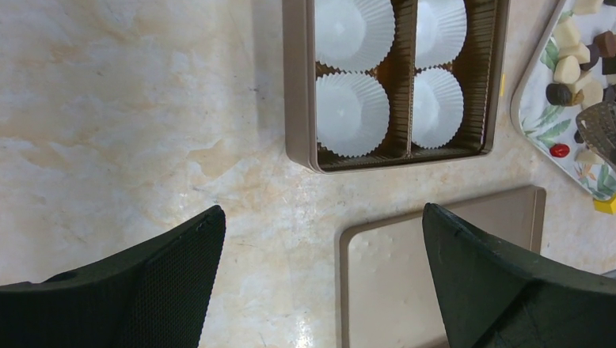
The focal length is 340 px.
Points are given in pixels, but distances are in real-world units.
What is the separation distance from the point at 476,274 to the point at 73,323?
94 mm

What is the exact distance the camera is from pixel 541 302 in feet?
0.22

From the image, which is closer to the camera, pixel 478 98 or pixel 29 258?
pixel 29 258

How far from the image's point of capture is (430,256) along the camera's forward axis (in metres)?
0.14

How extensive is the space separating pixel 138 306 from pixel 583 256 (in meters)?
0.71

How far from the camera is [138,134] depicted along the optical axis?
26.3 centimetres

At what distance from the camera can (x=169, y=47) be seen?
258mm

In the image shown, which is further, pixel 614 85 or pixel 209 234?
pixel 614 85

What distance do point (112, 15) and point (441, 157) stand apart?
290 mm

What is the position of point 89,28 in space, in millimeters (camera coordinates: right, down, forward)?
(-150, -100, 237)

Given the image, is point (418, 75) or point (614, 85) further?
point (614, 85)

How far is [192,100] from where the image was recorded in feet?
0.89

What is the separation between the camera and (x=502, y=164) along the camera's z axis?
43.2cm

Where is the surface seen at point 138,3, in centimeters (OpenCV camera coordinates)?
(-12.1, -12.1, 24.5)

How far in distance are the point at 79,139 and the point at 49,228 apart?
68mm

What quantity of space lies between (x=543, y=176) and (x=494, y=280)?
485 millimetres

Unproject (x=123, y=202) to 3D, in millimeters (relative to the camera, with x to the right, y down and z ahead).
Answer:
(-142, 21, 269)

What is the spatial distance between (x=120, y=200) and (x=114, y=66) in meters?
0.10

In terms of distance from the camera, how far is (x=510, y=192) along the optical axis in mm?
444

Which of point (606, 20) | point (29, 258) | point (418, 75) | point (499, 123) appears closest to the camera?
point (29, 258)

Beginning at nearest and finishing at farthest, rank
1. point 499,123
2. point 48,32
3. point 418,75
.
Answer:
point 48,32
point 418,75
point 499,123

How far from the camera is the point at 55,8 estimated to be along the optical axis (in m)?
0.23

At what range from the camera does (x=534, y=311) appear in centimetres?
6.8
